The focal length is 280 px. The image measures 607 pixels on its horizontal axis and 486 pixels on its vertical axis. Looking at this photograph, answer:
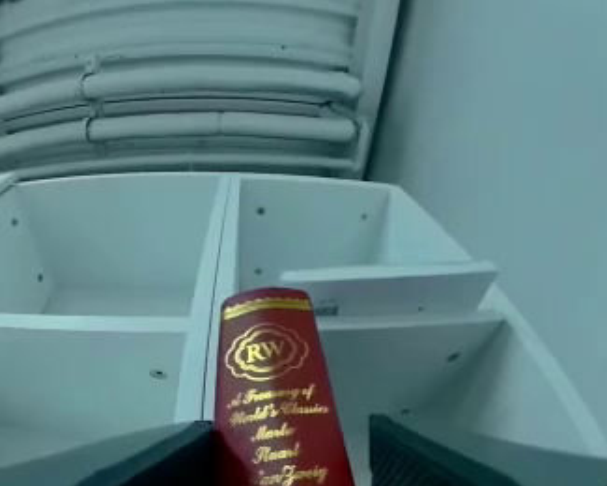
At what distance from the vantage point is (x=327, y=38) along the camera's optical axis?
1198mm

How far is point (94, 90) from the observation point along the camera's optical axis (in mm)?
796

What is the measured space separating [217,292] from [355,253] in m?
0.366

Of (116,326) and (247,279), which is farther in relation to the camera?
(247,279)

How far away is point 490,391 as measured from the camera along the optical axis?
0.235 meters

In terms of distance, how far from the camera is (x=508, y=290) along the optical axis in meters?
0.578

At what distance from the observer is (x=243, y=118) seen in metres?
0.964

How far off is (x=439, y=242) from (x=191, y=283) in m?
0.443

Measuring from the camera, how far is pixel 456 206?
0.783 metres

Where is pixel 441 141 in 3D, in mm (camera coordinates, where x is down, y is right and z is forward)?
(-336, 441, 853)

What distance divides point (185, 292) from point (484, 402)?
518 mm

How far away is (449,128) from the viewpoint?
0.813 metres

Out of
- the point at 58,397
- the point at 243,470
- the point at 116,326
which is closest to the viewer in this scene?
the point at 243,470

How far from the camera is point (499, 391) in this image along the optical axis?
8.83 inches

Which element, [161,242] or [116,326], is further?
[161,242]

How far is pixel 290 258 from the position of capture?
0.524 meters

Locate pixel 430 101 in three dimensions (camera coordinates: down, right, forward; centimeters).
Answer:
(-49.6, 43.5, 90.3)

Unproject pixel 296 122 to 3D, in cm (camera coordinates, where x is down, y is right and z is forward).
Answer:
(-43.7, -2.5, 99.9)

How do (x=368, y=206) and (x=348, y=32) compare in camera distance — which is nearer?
(x=368, y=206)

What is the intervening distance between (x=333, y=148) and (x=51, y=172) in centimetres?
116.8

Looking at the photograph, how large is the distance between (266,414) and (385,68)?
4.430 feet

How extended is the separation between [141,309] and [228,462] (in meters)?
0.491

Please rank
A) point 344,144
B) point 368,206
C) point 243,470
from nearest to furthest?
1. point 243,470
2. point 368,206
3. point 344,144
